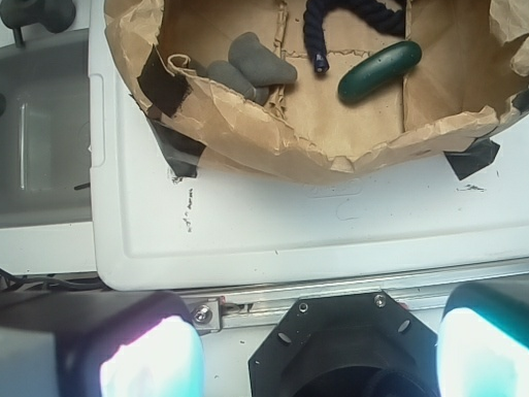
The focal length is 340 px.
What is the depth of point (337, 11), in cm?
29.3
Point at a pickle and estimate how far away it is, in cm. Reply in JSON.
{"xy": [381, 70], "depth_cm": 26.4}
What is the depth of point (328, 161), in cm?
14.9
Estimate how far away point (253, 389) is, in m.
0.254
